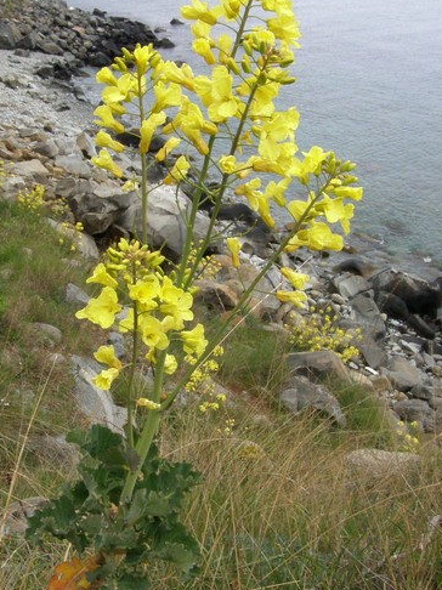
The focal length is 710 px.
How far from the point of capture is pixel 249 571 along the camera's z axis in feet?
8.24

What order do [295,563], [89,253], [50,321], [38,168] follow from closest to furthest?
[295,563]
[50,321]
[89,253]
[38,168]

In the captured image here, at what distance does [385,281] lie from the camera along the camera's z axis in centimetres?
1327

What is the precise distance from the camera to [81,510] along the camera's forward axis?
1.51 meters

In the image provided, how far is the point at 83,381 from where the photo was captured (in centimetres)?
536

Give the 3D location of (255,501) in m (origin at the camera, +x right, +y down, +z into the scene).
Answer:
(0.14, 0.88, 3.06)

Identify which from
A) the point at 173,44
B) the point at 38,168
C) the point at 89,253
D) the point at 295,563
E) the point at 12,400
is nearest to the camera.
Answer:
the point at 295,563

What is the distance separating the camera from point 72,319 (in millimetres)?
6535

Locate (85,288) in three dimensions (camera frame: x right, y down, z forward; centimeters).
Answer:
(-148, -7, 762)

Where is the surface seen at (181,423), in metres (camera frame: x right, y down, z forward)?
(-0.25, 0.81, 4.48)

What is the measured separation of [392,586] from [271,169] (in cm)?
166

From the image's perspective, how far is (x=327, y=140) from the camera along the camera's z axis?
20.3 m

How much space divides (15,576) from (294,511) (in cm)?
119

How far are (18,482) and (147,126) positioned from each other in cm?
234

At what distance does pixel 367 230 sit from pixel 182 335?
14544mm

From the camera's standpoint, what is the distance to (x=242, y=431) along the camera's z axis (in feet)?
14.5

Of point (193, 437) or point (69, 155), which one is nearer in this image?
point (193, 437)

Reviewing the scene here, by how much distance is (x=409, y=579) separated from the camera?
2488mm

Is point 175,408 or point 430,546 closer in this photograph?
point 430,546

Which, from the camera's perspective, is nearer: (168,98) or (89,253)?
(168,98)

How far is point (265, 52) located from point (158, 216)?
9.58 metres

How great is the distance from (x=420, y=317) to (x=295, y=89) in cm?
1528

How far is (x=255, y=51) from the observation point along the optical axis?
1680mm
